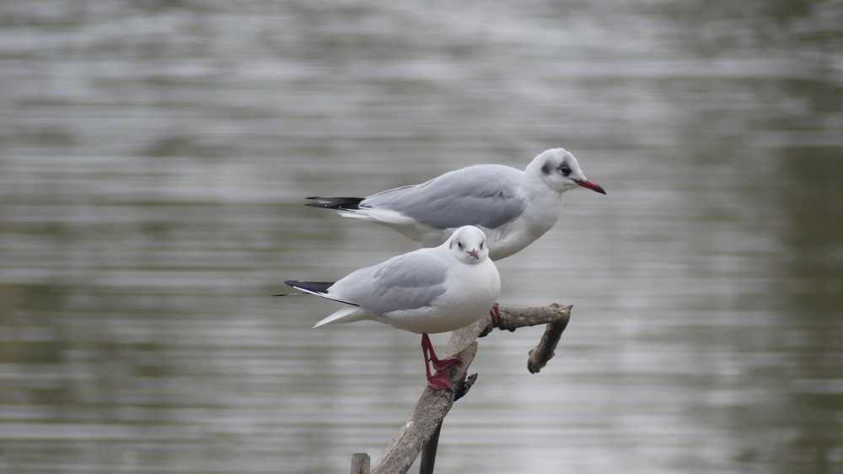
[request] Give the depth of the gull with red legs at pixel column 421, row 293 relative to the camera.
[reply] From the lens, the gull with red legs at pixel column 421, row 293 is about 1.35 m away.
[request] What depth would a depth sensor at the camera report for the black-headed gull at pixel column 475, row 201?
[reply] The scene depth at the black-headed gull at pixel column 475, row 201 is 1.53 m.
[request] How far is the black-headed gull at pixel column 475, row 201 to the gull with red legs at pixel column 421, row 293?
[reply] In the real scene, the black-headed gull at pixel column 475, row 201 and the gull with red legs at pixel column 421, row 293 are separated by 0.22 m, point to point.
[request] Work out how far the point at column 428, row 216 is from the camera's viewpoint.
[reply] The point at column 428, row 216 appears at a camera distance of 1.53 m.
